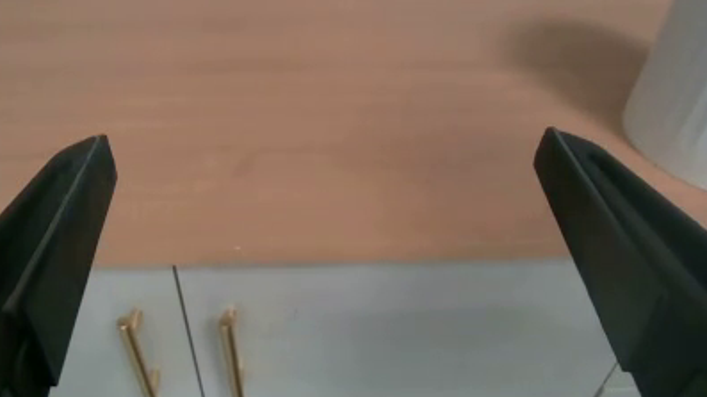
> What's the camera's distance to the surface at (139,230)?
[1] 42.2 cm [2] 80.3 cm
1
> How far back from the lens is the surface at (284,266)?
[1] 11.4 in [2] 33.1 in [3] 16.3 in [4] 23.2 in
3
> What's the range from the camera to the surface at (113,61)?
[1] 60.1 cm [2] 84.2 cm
1
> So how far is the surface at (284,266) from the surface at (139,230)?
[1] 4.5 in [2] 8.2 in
1
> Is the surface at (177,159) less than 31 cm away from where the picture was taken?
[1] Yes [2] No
2
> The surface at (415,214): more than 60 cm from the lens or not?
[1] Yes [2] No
2
